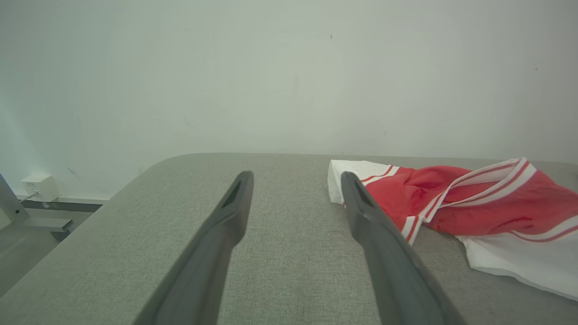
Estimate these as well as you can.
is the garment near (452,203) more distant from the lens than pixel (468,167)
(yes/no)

No

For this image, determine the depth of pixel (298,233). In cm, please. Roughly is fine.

Its depth is about 27 cm.

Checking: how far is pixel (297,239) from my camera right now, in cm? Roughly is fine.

Roughly 26 cm.

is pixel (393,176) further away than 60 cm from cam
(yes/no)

No

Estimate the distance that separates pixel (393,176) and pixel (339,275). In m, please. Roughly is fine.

Straight line: 0.14 m.

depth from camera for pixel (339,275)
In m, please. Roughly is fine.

Pixel (339,275) sits about 0.22 m away.

